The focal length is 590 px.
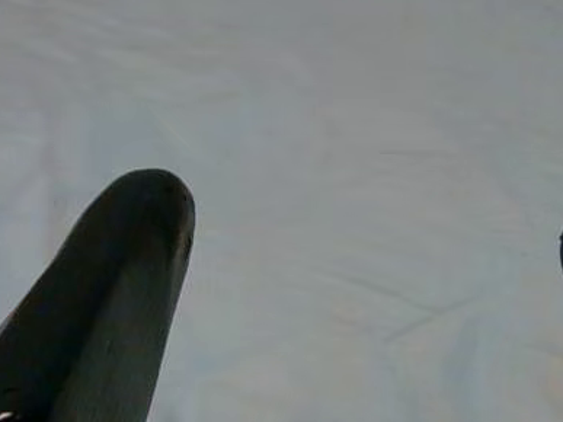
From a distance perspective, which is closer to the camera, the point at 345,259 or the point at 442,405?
the point at 442,405

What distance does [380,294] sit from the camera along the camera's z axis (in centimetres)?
28.2

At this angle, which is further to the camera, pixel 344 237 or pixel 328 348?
pixel 344 237

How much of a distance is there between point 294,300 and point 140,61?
0.883 feet

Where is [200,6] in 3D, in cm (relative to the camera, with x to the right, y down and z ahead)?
(-7.6, -19.1, 55.2)

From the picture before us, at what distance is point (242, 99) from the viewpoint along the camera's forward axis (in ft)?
1.382

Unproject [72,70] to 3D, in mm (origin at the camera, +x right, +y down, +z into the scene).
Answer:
(-156, -105, 450)

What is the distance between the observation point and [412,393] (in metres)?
0.242

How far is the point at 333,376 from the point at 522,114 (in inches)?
10.11

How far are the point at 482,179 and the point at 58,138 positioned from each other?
26.2cm

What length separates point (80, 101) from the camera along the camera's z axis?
16.37 inches

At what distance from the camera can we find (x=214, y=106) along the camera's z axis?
412 millimetres

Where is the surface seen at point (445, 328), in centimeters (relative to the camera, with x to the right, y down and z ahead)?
(7.4, 5.3, 26.6)

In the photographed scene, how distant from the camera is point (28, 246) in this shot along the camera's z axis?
0.997 ft

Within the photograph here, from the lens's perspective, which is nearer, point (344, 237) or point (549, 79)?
point (344, 237)

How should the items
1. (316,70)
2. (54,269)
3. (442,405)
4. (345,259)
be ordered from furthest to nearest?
(316,70) > (345,259) > (442,405) > (54,269)

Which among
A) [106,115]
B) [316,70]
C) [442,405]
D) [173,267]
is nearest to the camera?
[173,267]

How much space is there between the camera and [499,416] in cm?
23.3

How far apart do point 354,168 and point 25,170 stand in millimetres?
191

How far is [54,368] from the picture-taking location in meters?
0.061

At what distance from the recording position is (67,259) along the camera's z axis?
7.6cm

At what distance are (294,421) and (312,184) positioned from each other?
0.486ft

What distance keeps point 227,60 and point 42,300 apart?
16.48 inches
